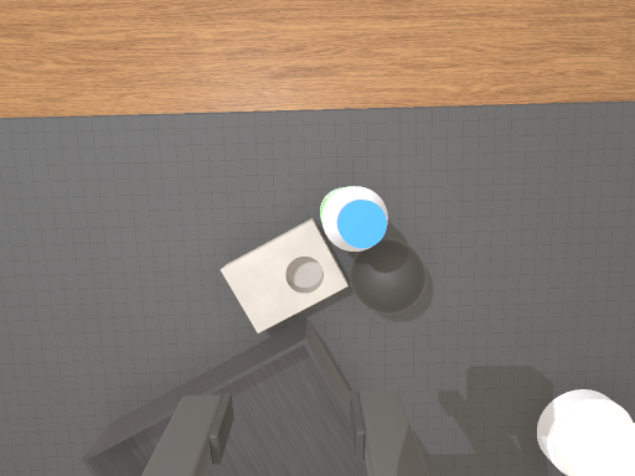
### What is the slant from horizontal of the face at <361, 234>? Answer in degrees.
0°.

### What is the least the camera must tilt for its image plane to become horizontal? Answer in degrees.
8°.

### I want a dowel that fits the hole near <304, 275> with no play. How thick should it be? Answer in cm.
3.5 cm.

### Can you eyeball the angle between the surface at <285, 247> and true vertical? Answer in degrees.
90°.

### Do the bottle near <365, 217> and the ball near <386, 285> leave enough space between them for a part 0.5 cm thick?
Yep.

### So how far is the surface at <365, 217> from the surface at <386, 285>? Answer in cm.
8.7 cm.

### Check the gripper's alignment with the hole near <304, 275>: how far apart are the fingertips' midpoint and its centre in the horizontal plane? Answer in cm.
0.8 cm.

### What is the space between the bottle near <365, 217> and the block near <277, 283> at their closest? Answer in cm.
0.6 cm.

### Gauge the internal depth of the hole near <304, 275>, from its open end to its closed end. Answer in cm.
1.9 cm.

